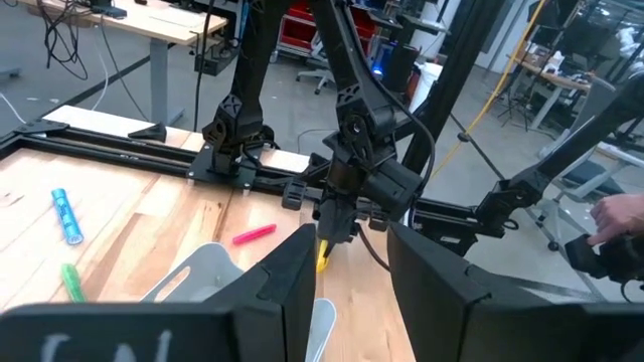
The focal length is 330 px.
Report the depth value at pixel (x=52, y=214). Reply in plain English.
Pixel (x=52, y=214) lies at roughly 0.49 m from the camera.
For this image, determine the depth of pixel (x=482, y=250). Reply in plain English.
The image puts pixel (x=482, y=250) at a depth of 2.06 m.
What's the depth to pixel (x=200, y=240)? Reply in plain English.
The camera's distance to pixel (x=200, y=240) comes out to 0.53 m.
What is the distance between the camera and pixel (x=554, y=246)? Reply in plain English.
The camera is separated from pixel (x=554, y=246) by 2.33 m.
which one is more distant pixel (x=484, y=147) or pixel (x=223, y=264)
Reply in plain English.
Comparing pixel (x=223, y=264) and pixel (x=484, y=147), the more distant object is pixel (x=484, y=147).
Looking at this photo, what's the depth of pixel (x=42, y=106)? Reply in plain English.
From the lens, pixel (x=42, y=106) is about 2.11 m away.
